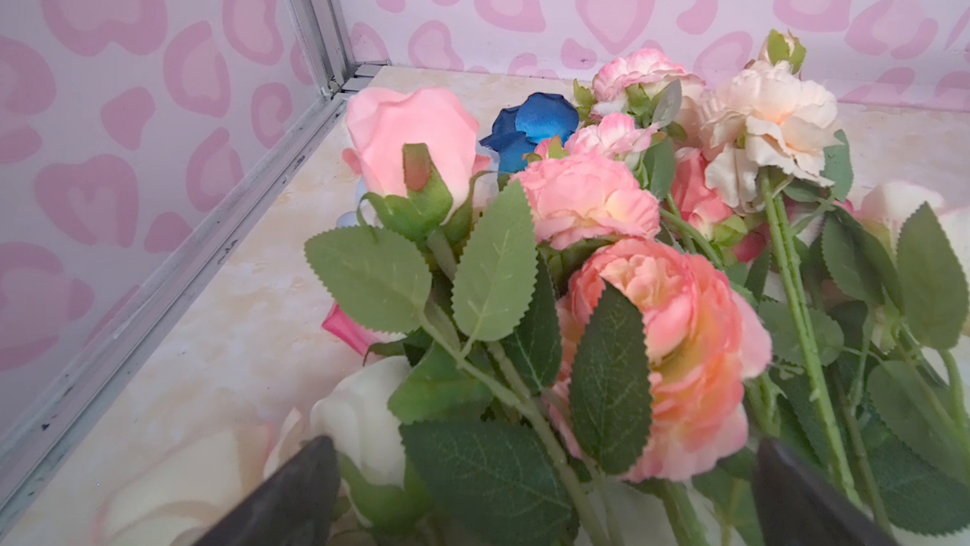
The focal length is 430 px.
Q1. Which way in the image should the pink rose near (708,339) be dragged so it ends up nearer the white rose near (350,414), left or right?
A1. left

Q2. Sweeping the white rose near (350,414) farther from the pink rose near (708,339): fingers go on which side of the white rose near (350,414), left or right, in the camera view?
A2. right

